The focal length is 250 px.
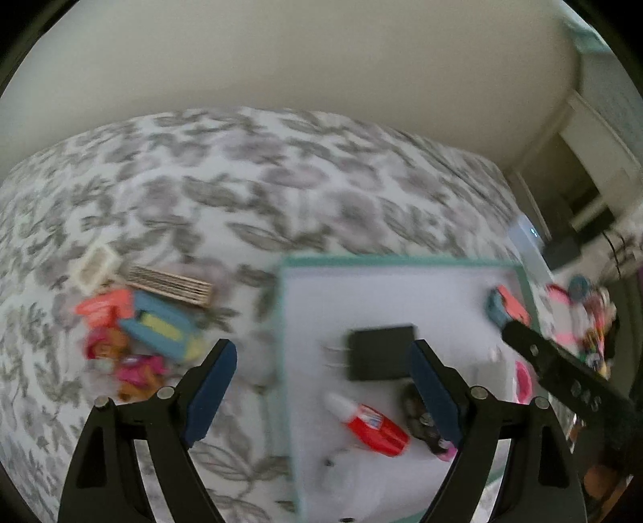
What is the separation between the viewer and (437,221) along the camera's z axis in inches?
10.20

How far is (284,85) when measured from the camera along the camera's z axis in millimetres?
300

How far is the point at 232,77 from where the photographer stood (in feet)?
0.897

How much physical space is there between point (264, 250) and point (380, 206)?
129mm

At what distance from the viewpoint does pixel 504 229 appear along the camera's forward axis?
29.9 centimetres

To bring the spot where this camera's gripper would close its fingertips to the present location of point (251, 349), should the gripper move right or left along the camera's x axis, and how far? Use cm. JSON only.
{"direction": "left", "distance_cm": 5.3}

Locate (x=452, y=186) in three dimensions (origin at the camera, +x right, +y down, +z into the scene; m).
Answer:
(0.191, -0.130, 0.305)

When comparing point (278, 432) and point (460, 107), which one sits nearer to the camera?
point (278, 432)

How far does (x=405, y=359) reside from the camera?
165mm

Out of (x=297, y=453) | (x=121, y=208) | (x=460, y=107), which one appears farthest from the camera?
(x=460, y=107)

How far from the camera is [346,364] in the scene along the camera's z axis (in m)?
0.186

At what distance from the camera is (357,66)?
0.897ft

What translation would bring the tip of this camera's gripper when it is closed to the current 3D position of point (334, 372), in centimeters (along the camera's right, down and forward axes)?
(1.1, 4.0, 5.2)

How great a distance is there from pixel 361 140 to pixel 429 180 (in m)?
0.109

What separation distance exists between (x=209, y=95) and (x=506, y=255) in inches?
20.36

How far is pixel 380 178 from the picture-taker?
0.279 metres

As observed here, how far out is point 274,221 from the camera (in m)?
0.227

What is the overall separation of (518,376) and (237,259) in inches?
13.11

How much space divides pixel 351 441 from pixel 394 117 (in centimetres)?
46.2

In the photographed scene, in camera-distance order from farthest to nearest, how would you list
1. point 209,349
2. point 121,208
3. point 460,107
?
1. point 460,107
2. point 121,208
3. point 209,349

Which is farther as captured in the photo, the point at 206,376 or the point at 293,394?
the point at 293,394

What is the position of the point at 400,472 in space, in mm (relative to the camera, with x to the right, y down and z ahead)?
(68, 167, 154)

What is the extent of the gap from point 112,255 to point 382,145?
1.162ft

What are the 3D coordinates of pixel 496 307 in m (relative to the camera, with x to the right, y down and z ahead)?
(0.190, 0.034, 0.215)

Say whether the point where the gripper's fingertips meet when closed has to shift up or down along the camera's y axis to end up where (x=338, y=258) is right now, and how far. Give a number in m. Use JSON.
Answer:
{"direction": "up", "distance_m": 0.049}

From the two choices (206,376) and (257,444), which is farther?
(257,444)

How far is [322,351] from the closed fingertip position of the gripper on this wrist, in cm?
6.2
